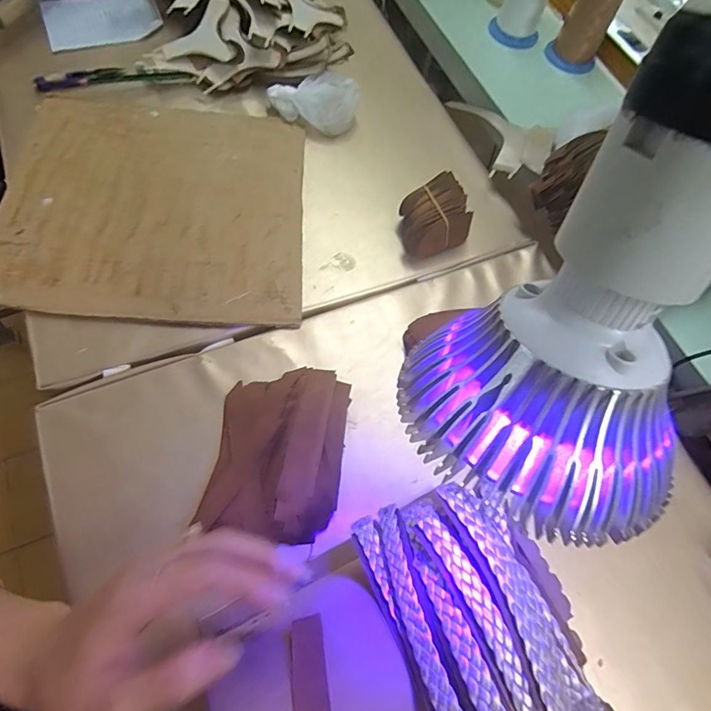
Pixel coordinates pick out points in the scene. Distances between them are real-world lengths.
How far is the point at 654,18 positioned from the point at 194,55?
2.047 feet

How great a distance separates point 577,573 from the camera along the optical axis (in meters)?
0.37

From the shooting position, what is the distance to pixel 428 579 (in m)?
0.25

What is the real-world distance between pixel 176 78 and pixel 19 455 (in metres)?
0.90

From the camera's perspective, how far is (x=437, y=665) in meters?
0.23

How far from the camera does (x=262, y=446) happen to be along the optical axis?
14.57 inches

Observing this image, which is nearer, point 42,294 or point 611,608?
point 611,608

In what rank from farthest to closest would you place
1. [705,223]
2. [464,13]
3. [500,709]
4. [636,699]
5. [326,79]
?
1. [464,13]
2. [326,79]
3. [636,699]
4. [500,709]
5. [705,223]

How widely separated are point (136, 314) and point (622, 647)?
1.638ft

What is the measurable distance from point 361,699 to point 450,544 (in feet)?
0.30

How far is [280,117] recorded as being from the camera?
557 millimetres

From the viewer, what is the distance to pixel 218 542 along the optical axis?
245mm

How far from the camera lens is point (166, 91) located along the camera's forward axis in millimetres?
559

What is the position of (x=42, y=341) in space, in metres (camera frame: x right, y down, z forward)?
(-0.282, -0.012, 0.415)

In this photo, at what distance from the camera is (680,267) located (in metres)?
0.10

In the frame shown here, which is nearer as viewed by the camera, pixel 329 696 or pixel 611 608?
pixel 329 696

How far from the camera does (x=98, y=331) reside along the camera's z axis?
427 mm

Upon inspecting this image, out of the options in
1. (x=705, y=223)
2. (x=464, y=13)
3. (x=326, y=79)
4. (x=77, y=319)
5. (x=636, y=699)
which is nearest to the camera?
(x=705, y=223)

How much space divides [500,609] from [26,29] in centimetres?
77.6

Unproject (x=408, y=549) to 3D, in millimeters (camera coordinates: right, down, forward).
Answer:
(31, 115, 274)

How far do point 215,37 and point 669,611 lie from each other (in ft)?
2.46

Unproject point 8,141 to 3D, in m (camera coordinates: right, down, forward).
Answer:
(-0.371, -0.229, 0.496)

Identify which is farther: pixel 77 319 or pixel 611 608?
pixel 77 319
